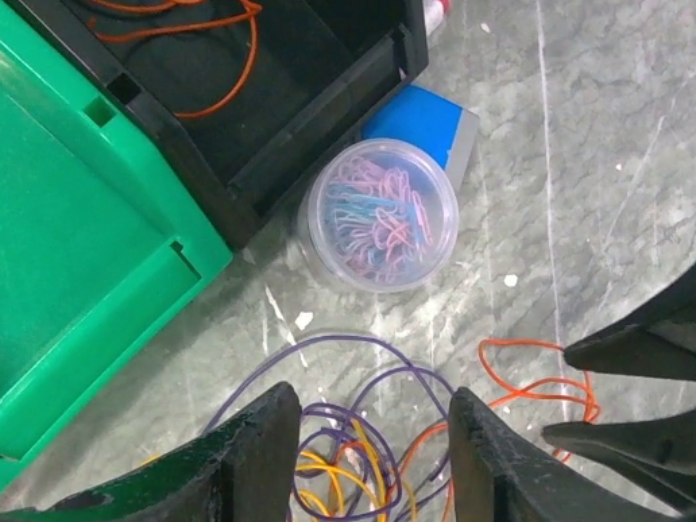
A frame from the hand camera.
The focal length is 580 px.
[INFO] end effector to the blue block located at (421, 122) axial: 15.8 cm.
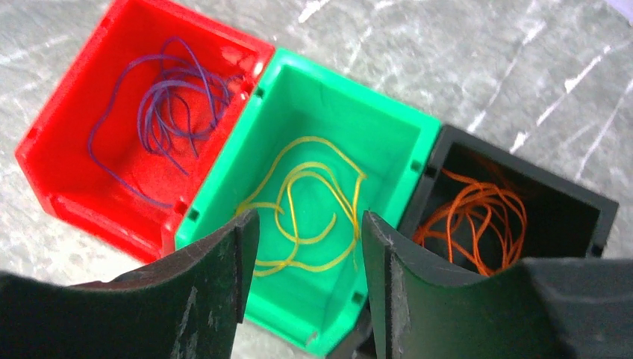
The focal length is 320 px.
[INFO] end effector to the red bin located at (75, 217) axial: 4.9 cm.
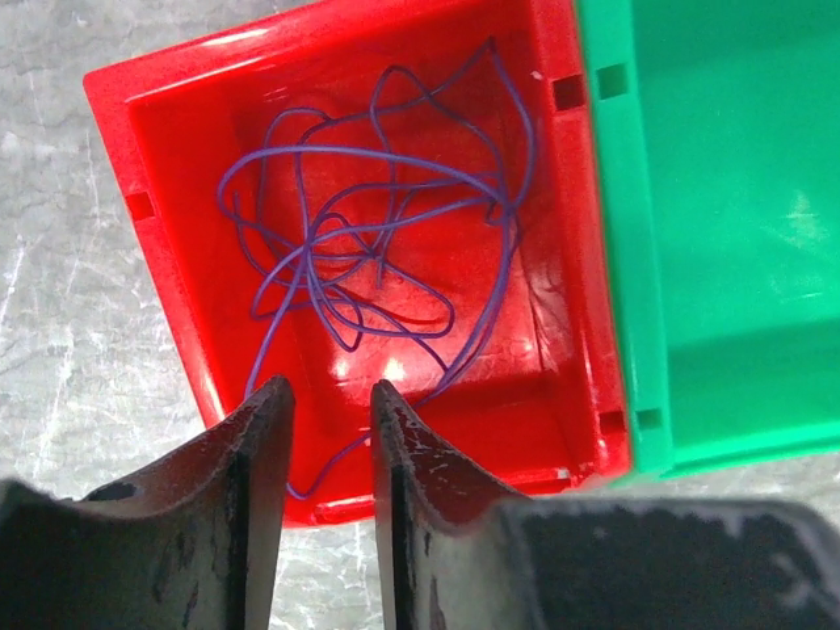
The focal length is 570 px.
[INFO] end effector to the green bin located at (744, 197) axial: 8.5 cm.
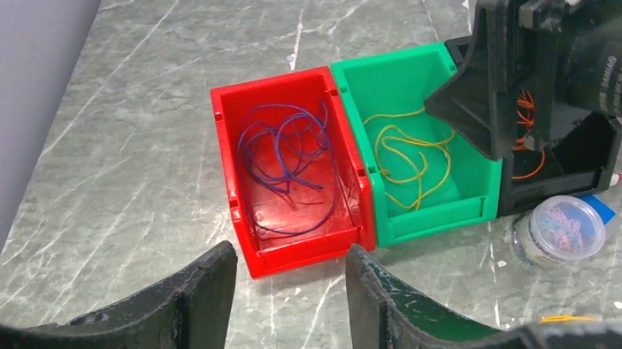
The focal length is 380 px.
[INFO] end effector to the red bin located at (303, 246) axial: 10.7 cm.
